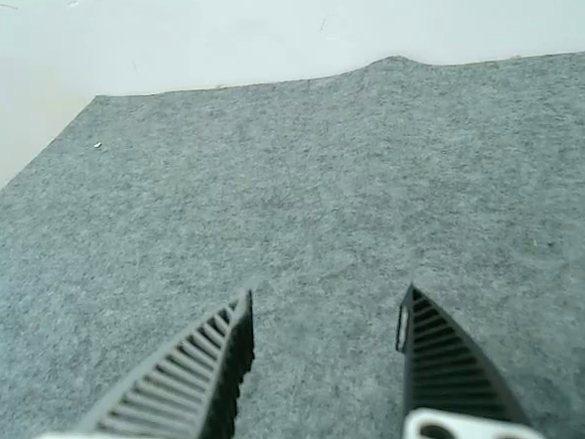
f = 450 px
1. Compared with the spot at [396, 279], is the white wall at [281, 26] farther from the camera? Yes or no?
Yes.
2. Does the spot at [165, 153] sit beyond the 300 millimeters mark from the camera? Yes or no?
Yes.
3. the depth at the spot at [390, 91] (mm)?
407
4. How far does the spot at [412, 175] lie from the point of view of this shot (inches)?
12.5
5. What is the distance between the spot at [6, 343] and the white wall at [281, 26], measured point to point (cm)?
34.8
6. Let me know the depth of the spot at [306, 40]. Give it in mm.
437
